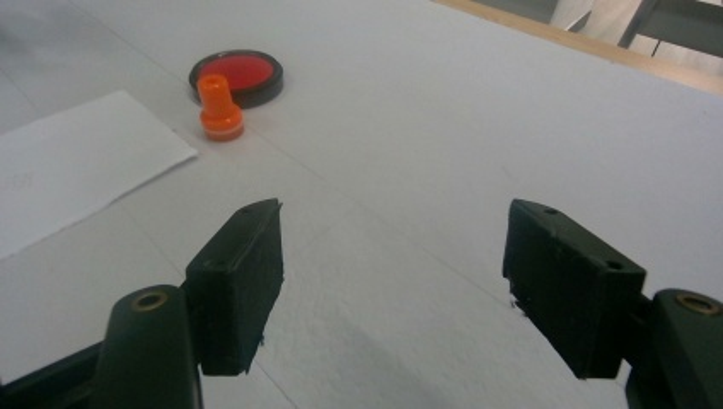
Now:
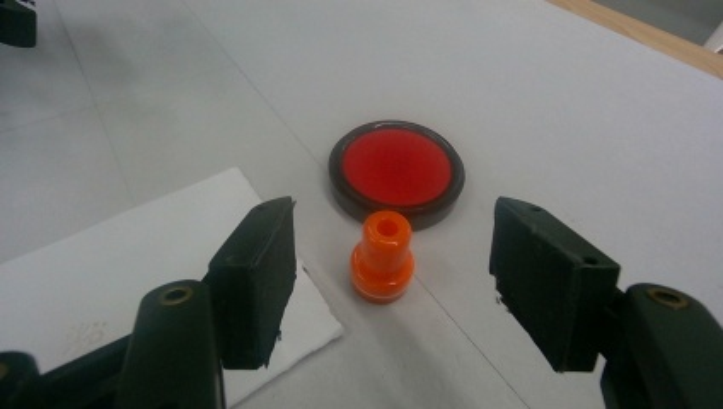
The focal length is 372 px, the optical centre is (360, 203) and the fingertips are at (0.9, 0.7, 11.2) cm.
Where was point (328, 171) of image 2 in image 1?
[189, 82]
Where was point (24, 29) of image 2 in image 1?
out of view
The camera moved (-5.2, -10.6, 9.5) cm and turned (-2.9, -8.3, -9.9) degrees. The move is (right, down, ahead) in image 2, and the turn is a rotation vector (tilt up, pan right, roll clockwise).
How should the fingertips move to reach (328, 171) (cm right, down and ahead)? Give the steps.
In image 1: (189, 82)
Lens distortion: small
With the camera's turn undone = (189, 82) rotated by (2.9, 8.3, 9.9) degrees = (271, 45)
Shift in y = 45 - 171 = -126 px
Pixels from centre = 45 - 203 = -158 px
Depth = (focal length × move down - pixels from centre × move ahead) / shift = (372 × (-10.6) - (-158) × 9.5) / (-126) = (-3943.2 - (-1501)) / (-126) = -2442.2 / (-126) = 19.4 cm
Right of the camera = (x - centre x) × depth / focal length = (328 - 360) × 19.4 / 372 = -1.7 cm
Down from the camera = (y - centre y) × depth / focal length = (171 - 203) × 19.4 / 372 = -1.7 cm
Offset = (right, down, depth) - fingertips = (-1.7, -1.7, 19.4) - (0.9, 0.7, 11.2) = (-2.6, -2.4, 8.2) cm
Between the fingers? no
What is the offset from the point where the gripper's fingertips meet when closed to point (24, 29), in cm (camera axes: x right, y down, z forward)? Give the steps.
In image 1: out of view, so can't triangulate
Depth by eye ≈ 17.6 cm
Right of the camera = (x - centre x) × depth / focal length = (24 - 360) × 17.6 / 372 = -15.9 cm
Down from the camera = (y - centre y) × depth / focal length = (29 - 203) × 17.6 / 372 = -8.2 cm
Offset = (right, down, depth) - fingertips = (-15.9, -8.2, 17.6) - (0.9, 0.7, 11.2) = (-16.8, -8.9, 6.4) cm
Between the fingers? no
